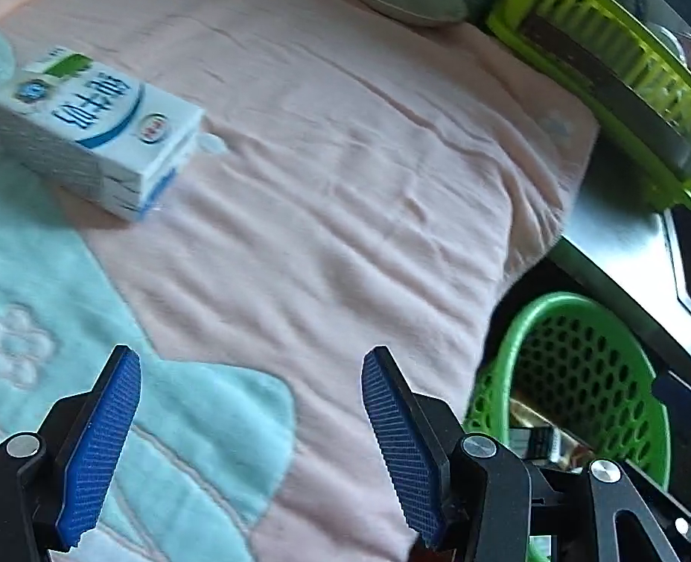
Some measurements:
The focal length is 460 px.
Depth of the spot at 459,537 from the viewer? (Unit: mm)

About 71 mm.

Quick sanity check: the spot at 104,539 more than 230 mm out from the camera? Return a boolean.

False

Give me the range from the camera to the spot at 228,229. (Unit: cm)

24.3 cm or so.

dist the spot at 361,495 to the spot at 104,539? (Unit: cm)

Just about 11.5 cm.

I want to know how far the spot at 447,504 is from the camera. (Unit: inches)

2.9 in or so.

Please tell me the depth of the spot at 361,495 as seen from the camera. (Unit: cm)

20.1 cm or so.

